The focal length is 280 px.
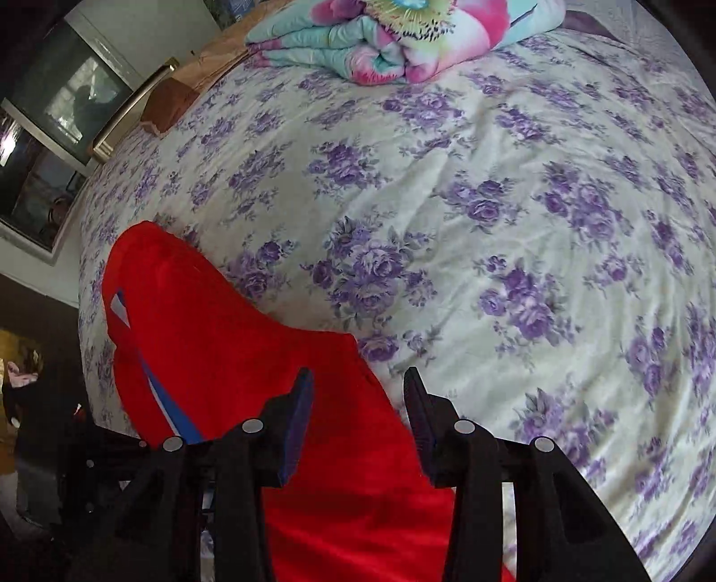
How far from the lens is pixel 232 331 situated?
0.513 ft

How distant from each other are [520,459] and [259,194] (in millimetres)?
237

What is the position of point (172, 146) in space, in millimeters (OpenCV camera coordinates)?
(-318, -268, 329)

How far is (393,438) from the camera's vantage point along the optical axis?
4.80 inches

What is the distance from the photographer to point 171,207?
0.26 metres

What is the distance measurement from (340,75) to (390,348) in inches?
12.23

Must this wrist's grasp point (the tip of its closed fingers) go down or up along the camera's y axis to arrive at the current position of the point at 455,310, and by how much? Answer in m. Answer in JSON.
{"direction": "up", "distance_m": 0.033}

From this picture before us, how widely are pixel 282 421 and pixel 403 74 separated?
29.9 cm

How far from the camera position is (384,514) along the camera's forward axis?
0.11m

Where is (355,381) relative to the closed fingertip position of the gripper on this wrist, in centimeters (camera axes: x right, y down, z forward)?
(-0.3, 0.2, 0.4)

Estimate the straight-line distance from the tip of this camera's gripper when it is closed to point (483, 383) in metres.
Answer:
0.07

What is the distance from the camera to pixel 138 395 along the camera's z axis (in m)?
0.17

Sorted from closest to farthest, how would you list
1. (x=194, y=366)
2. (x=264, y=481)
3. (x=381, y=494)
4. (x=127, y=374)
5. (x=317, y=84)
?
1. (x=264, y=481)
2. (x=381, y=494)
3. (x=194, y=366)
4. (x=127, y=374)
5. (x=317, y=84)

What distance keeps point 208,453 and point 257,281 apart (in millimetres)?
135

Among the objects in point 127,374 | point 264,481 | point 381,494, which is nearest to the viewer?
point 264,481

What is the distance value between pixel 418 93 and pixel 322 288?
0.659 feet

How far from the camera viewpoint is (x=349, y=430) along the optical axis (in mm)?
125

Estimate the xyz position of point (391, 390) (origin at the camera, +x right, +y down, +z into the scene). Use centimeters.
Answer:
(1.7, 4.7, 14.4)

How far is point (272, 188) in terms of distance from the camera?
202mm

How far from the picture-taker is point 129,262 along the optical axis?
175mm

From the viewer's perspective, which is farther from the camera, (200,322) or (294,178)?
(294,178)

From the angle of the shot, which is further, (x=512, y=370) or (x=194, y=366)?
(x=194, y=366)

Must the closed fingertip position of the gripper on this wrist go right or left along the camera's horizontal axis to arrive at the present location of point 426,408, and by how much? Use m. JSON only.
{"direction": "right", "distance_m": 0.022}

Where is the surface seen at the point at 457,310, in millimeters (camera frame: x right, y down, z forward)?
(54, 3, 146)

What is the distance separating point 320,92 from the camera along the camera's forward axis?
243mm

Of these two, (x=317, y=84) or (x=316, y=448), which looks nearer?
(x=316, y=448)

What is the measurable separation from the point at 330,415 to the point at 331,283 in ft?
0.27
